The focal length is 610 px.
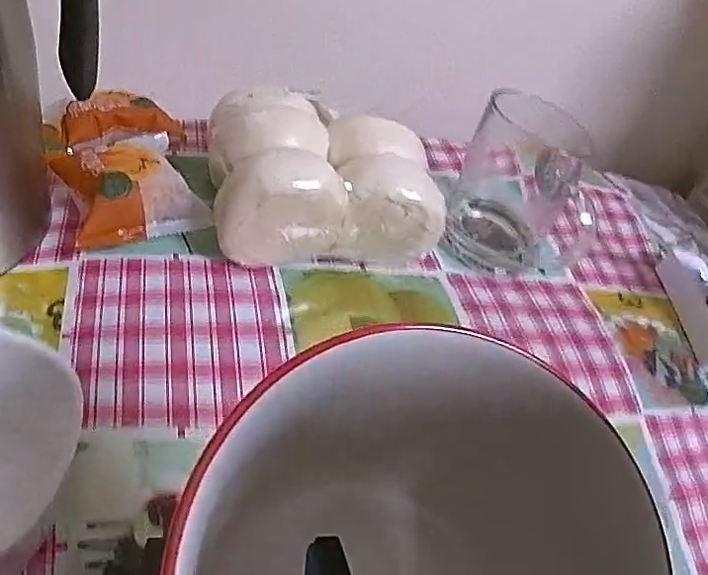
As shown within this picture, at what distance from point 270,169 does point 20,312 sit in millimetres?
168

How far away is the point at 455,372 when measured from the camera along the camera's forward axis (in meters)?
0.14

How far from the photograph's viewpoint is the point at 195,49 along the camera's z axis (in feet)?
1.52

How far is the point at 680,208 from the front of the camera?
25.02 inches

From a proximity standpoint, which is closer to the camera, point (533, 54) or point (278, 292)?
point (278, 292)

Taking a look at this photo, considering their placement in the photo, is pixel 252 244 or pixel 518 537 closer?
pixel 518 537

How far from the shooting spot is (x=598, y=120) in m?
0.61

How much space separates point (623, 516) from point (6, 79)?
33.2 centimetres

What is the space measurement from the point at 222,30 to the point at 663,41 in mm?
451

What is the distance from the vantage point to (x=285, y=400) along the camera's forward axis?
12.1 centimetres

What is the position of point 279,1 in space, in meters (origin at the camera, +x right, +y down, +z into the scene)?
(-0.050, -0.236, 0.456)

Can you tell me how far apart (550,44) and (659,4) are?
0.14 m

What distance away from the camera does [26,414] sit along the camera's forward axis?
0.24m

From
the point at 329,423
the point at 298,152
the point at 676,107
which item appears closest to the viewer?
the point at 329,423

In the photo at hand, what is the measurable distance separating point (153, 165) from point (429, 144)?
27.9 centimetres

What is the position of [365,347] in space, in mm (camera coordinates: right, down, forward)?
(2, 13, 128)

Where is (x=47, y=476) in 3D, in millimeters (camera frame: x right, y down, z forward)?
(-114, 69, 198)

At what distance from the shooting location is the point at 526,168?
1.273ft

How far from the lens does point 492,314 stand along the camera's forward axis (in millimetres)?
408

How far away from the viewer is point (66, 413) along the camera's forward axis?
0.726ft

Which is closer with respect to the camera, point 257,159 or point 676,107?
point 257,159

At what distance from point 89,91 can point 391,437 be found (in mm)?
241

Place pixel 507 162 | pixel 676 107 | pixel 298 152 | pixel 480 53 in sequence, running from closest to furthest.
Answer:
1. pixel 298 152
2. pixel 507 162
3. pixel 480 53
4. pixel 676 107
